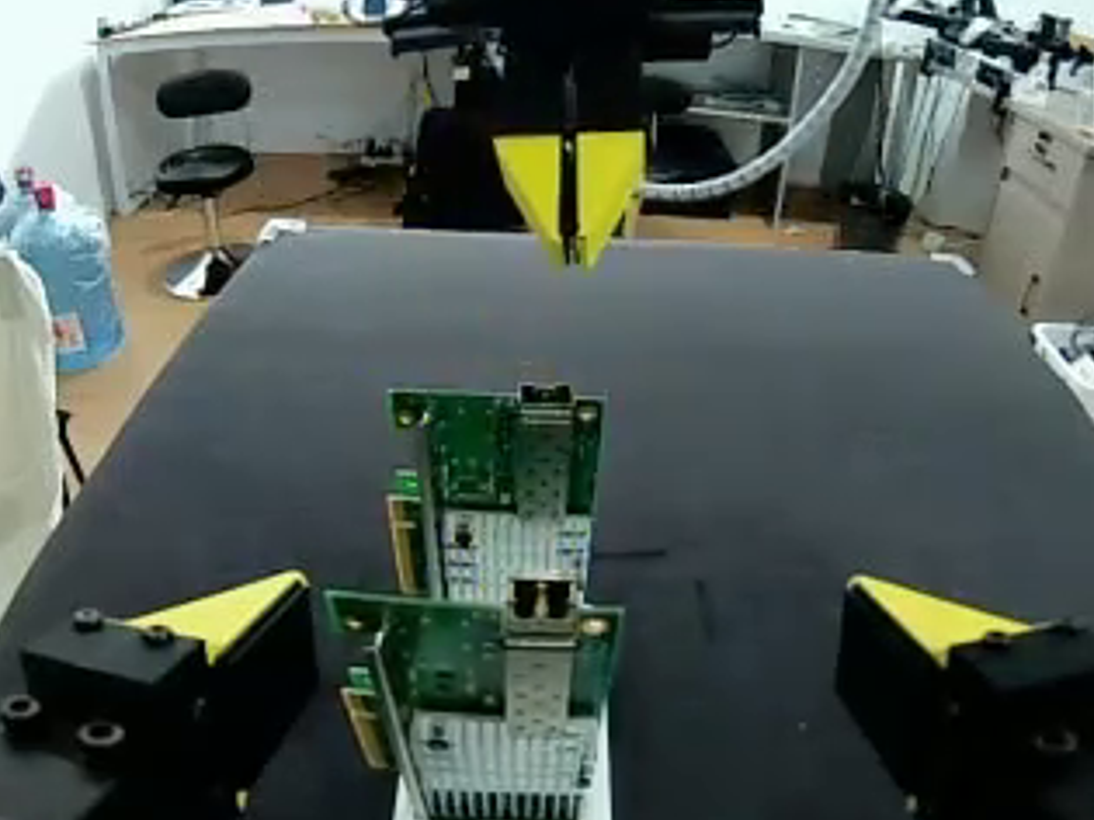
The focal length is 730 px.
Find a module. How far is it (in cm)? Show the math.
Location: (491, 505)
Opposite edges: (390, 495), (592, 495)
Size in pixels = 592 - 390 = 202 px
Physical size: about 6.7 cm
Distance = focal length * physical size / size in pixels = 730 * 6.7 / 202 = 24.2 cm
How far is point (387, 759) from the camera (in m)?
0.188
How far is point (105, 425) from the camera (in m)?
1.502
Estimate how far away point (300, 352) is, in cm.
48.7
